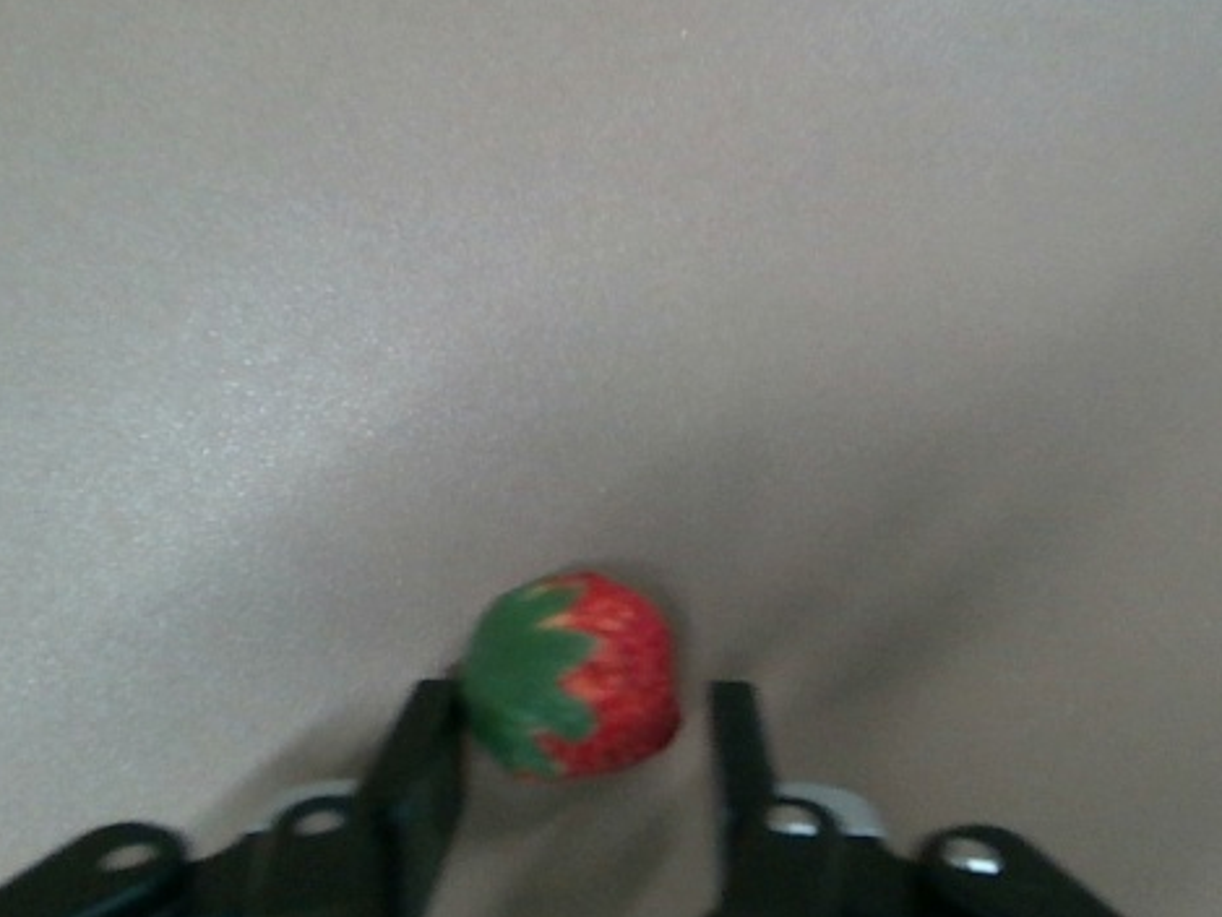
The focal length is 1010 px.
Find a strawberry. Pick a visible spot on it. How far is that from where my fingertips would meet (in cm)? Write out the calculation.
Where the fingertips would meet: at (583, 739), depth ~ 16.4 cm
Strawberry: at (569, 673), depth ~ 14.3 cm
Ahead = object depth - fingertip depth = 14.3 - 16.4 = -2.1 cm
Right of the fingertips ~ -0.1 cm
Down from the fingertips ~ -1.8 cm
Straight-line distance = sqrt(ahead**2 + right**2 + down**2) = sqrt((-2.1)**2 + (-0.1)**2 + (-1.8)**2) = 2.8 cm
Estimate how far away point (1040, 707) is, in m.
0.177
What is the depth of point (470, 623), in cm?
16.2
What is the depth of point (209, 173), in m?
0.162
